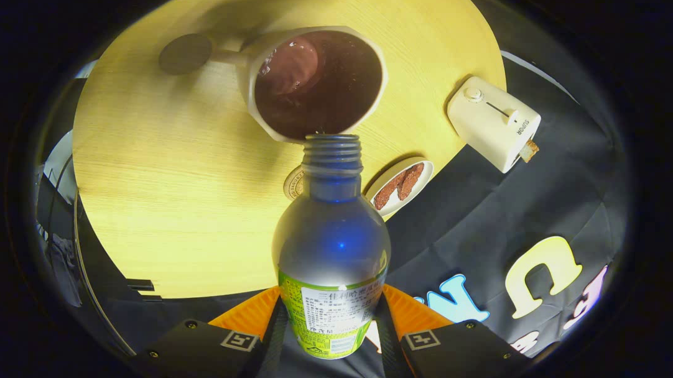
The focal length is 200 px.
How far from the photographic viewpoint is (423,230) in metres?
0.660

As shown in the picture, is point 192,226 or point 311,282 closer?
point 311,282

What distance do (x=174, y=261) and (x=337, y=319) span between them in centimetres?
35.6

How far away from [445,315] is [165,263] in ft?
2.887

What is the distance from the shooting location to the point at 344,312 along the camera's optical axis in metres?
0.087

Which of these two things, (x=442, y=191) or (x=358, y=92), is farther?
(x=442, y=191)

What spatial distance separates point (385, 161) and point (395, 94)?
0.153 meters

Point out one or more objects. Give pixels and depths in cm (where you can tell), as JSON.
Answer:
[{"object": "bottle", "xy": [331, 247], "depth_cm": 8.0}, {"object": "white toaster", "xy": [493, 122], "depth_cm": 25.7}, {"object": "yellow wooden table", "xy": [177, 191], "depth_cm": 19.6}, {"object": "round dark coaster", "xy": [185, 53]}, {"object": "round lid-like disc", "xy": [294, 183], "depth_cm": 29.2}, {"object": "white cup", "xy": [317, 82], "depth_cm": 15.9}]

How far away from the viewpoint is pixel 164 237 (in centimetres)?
22.3

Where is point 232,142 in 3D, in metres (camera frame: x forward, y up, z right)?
(0.197, 0.061, -0.112)

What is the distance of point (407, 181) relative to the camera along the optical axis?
0.444m

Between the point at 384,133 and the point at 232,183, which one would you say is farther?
the point at 384,133

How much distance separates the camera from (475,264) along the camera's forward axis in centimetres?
52.3

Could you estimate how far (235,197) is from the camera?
0.829 feet

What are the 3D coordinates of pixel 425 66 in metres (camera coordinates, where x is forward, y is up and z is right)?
(0.236, 0.219, 0.136)

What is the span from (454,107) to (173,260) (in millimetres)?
616

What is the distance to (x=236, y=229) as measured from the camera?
0.976 feet

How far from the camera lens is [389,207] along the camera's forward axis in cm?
50.8
